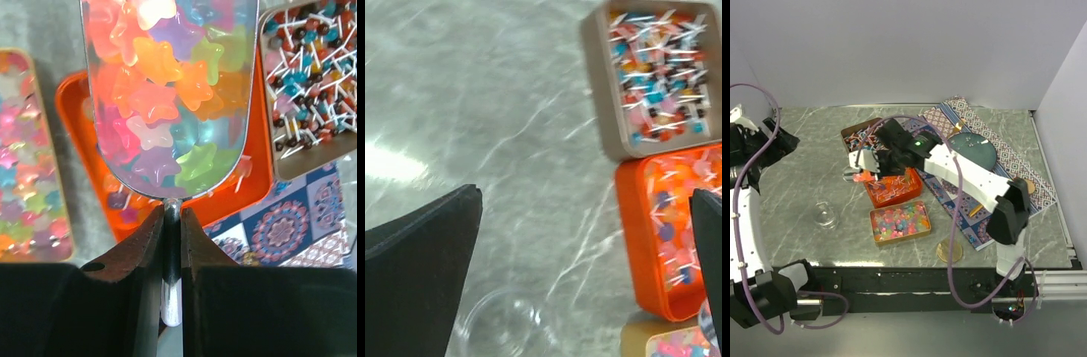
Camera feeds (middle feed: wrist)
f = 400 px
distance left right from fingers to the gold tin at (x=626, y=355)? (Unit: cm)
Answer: right: 3.4 cm
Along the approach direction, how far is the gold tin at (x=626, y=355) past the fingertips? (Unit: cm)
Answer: about 2.3 cm
